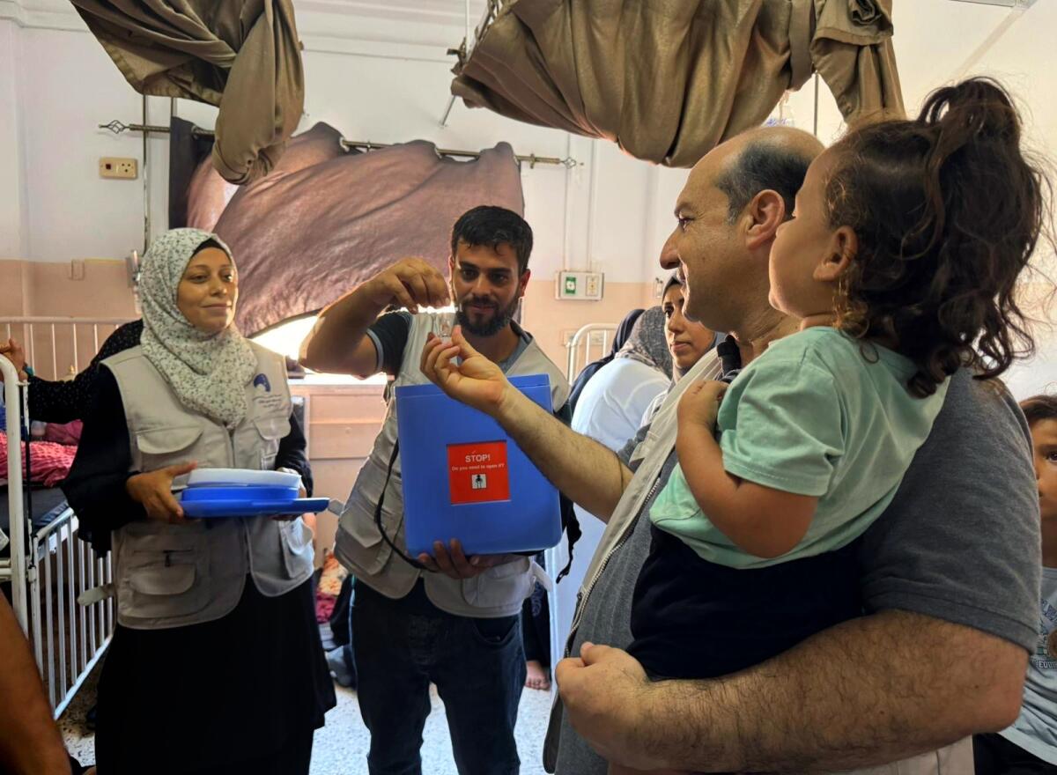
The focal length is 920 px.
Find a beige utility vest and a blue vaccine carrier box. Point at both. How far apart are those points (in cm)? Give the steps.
Beige utility vest: at (369, 489), depth ≈ 191.5 cm
Blue vaccine carrier box: at (471, 476), depth ≈ 169.9 cm
Gap in the image plane ≈ 23.0 cm
Depth gap = 191.5 − 169.9 = 21.6 cm
Straight-line distance = √(gap in the image plane² + depth gap²) = √(23.0² + 21.6²) = 31.6 cm
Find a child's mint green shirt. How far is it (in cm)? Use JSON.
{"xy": [810, 440], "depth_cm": 99.6}
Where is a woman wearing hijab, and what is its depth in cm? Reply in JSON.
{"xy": [181, 571], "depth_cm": 185.3}
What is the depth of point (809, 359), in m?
1.028
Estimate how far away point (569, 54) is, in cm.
179.0
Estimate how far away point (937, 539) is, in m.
1.048
